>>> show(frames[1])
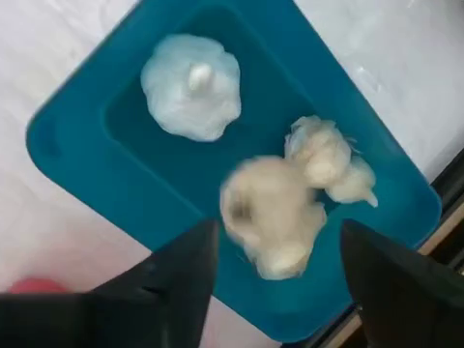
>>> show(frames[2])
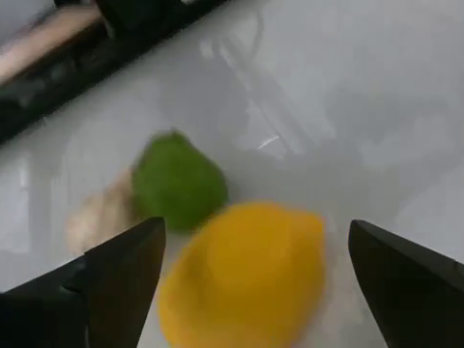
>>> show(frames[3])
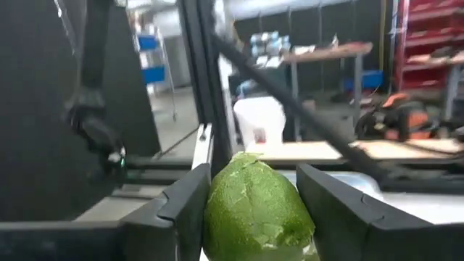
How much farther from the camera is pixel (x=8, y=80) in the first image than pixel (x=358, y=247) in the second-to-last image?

9cm

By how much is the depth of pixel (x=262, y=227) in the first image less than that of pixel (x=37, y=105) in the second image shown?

8cm

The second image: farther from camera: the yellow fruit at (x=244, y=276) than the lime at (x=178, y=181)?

No

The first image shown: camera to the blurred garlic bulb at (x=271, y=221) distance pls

18cm

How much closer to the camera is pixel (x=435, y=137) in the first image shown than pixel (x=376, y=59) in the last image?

283cm

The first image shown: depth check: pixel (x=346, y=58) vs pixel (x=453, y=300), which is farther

Pixel (x=346, y=58)

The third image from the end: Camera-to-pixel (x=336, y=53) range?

19cm

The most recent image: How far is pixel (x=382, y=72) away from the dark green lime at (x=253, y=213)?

364cm

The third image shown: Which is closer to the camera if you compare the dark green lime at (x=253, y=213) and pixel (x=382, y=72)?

The dark green lime at (x=253, y=213)

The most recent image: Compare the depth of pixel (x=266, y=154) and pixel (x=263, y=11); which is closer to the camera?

Pixel (x=266, y=154)

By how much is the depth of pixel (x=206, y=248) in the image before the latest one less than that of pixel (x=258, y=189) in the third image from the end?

7cm

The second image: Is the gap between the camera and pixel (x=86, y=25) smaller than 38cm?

Yes

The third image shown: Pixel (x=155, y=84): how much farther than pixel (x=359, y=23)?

46cm

